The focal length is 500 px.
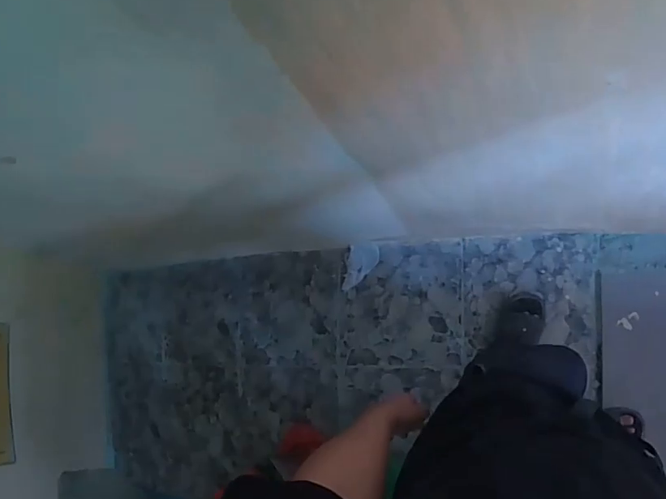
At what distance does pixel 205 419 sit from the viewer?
6.057ft

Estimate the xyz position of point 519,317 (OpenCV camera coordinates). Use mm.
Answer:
(491, 179, 1248)

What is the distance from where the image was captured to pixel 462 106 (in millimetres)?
724

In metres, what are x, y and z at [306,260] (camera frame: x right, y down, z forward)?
(-0.092, 0.035, 1.715)

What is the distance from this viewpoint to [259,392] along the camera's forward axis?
1.718 metres

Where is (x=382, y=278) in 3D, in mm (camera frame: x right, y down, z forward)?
(158, 92, 1576)

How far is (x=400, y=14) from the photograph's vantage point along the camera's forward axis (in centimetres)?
53.4

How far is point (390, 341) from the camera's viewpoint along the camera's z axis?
60.29 inches

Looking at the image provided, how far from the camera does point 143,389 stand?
1986 millimetres

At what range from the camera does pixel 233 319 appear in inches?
72.90

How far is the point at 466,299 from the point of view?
1.439 meters

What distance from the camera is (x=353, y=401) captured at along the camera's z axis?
5.104 feet
